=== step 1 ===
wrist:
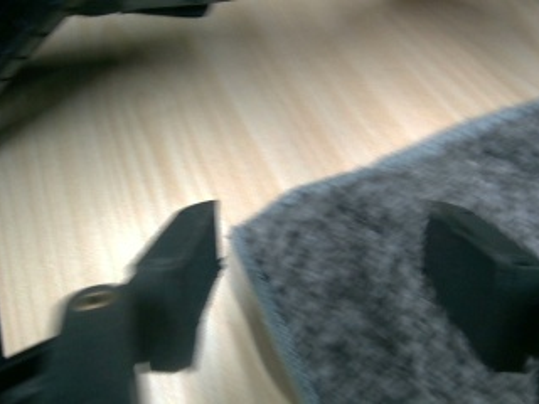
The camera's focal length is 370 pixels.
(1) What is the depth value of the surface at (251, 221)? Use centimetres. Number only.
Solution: 13.7
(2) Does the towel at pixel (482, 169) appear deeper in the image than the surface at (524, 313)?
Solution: Yes.
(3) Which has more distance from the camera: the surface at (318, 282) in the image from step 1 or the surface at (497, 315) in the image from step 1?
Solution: surface at (318, 282) in the image from step 1
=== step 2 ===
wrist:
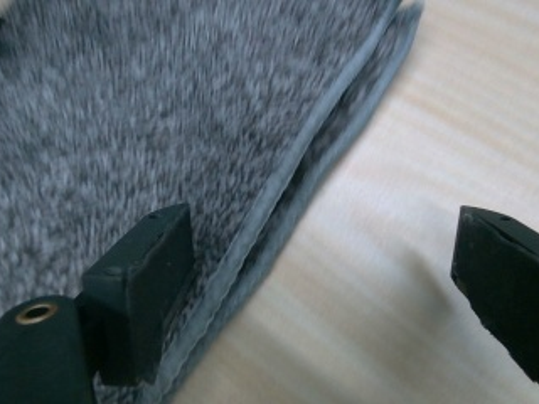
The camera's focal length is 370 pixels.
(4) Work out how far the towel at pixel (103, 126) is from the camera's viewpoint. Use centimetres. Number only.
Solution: 11.7
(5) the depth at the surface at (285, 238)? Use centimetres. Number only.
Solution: 11.3
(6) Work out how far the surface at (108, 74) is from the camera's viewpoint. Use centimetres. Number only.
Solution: 12.6
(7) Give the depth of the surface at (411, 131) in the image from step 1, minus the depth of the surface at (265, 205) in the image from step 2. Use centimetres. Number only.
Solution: 3.5
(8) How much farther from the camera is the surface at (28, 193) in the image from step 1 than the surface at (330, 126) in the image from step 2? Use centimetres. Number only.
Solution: 2.3
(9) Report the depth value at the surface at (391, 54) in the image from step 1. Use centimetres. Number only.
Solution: 16.7
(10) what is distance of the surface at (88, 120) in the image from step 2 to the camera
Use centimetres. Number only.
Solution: 12.6
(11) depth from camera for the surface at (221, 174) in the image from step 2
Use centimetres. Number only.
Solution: 10.8
